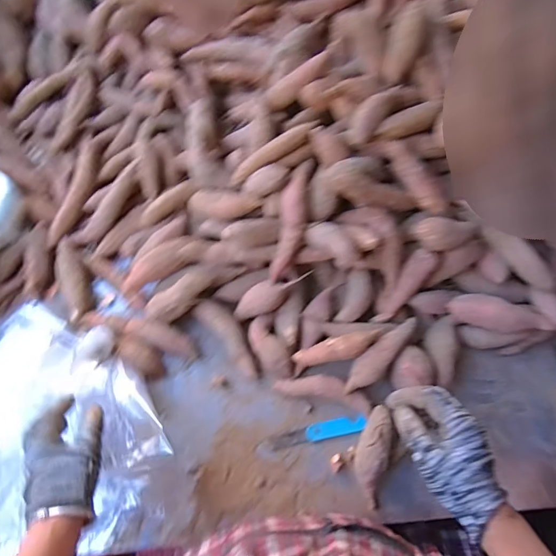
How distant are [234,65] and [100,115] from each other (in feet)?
0.826

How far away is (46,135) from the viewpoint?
2.432 ft

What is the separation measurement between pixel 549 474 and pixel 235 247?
497 mm

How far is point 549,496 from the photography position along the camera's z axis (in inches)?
20.33

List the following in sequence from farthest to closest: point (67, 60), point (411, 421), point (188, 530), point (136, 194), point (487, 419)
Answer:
point (67, 60) → point (136, 194) → point (487, 419) → point (188, 530) → point (411, 421)

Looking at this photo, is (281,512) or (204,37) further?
(204,37)

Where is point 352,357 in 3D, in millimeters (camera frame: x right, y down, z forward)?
(94, 100, 523)

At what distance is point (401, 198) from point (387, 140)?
0.255ft

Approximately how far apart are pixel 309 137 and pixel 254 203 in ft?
0.372

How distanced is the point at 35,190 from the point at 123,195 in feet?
0.473

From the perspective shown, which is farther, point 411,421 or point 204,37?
point 204,37

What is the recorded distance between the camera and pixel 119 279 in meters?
0.610

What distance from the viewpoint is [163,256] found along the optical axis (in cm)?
57.6

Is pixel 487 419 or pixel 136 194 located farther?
pixel 136 194

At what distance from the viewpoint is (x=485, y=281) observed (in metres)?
0.585

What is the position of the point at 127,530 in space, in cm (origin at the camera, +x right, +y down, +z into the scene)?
(-17.8, 29.8, 48.6)

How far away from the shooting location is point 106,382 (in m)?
0.499

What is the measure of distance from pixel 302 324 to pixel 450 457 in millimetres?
248

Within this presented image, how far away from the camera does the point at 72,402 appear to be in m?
0.474

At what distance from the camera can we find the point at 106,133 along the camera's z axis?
0.723m

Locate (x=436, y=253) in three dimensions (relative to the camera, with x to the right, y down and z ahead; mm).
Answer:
(211, -33, 550)

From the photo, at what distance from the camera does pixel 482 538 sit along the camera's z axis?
0.360 meters

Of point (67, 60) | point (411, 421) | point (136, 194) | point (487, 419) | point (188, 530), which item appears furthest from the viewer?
point (67, 60)
